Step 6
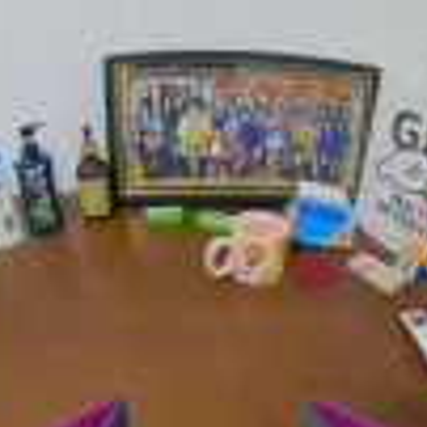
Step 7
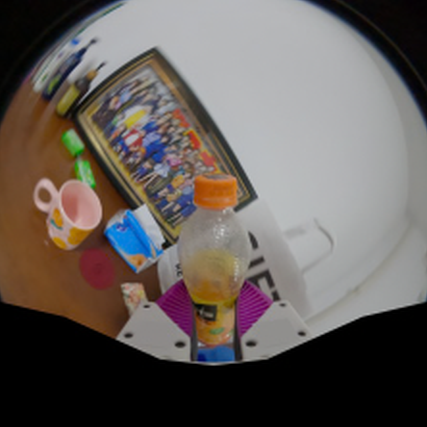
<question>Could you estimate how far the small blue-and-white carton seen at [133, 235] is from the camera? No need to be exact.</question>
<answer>Approx. 0.37 m.</answer>
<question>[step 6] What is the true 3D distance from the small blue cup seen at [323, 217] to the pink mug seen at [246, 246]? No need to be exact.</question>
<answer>Approx. 0.22 m.</answer>
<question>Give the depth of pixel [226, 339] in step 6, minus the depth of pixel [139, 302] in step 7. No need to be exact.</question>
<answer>0.21 m.</answer>
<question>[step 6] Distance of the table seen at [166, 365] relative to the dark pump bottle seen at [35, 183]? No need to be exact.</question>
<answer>Approx. 0.46 m.</answer>
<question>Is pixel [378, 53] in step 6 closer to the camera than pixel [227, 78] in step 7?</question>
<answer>Nope.</answer>
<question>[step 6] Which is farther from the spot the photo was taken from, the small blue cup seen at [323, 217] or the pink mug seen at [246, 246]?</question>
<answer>The small blue cup.</answer>
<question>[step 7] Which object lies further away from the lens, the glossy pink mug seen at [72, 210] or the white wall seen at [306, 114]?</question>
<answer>The white wall.</answer>
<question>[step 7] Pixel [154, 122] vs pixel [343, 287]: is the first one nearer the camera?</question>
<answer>Yep.</answer>
